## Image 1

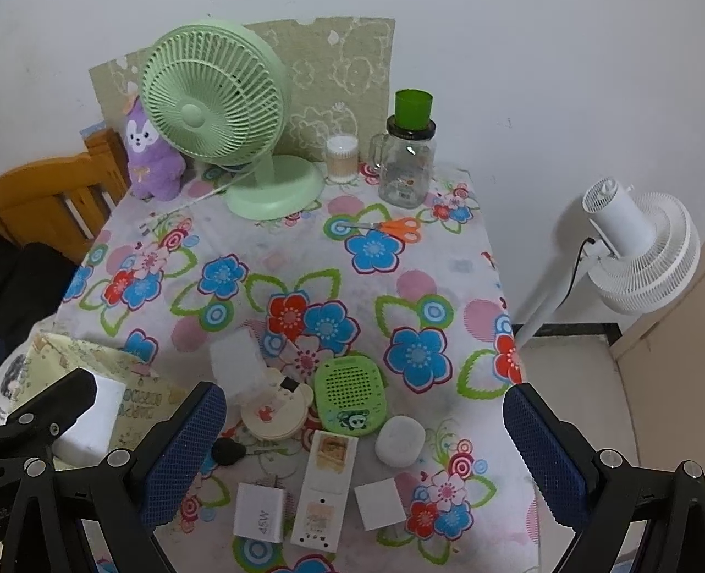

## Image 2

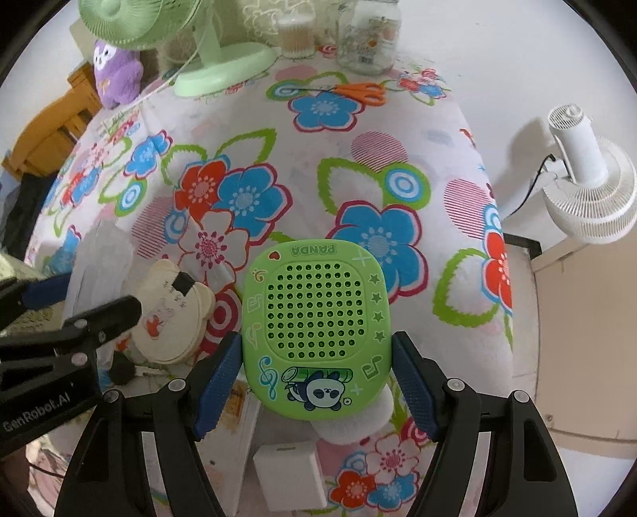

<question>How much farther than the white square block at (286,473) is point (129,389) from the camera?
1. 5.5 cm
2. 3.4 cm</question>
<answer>2</answer>
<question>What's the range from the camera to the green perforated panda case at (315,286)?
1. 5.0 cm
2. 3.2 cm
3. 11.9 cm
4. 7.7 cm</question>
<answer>3</answer>
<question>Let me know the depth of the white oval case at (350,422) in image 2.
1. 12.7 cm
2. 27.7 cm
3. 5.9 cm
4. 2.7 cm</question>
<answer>1</answer>
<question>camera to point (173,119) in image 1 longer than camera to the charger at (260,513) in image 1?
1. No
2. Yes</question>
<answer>2</answer>
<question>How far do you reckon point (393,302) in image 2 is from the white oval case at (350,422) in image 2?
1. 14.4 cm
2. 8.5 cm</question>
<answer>2</answer>
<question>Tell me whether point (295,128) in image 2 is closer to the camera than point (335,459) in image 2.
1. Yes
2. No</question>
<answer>2</answer>
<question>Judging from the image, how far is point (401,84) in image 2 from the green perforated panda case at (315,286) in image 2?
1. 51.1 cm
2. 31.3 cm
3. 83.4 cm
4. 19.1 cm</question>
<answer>2</answer>
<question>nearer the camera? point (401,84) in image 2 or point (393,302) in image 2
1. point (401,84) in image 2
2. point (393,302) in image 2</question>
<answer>2</answer>
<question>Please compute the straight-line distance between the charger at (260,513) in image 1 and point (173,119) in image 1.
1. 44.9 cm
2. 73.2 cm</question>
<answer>1</answer>
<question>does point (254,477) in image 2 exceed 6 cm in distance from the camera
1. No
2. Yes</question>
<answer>2</answer>
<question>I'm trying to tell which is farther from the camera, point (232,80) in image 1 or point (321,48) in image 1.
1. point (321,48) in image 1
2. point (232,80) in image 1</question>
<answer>1</answer>
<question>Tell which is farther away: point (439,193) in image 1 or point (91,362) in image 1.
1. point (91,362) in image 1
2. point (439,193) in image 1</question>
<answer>2</answer>
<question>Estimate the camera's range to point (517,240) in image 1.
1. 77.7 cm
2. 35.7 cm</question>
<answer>1</answer>
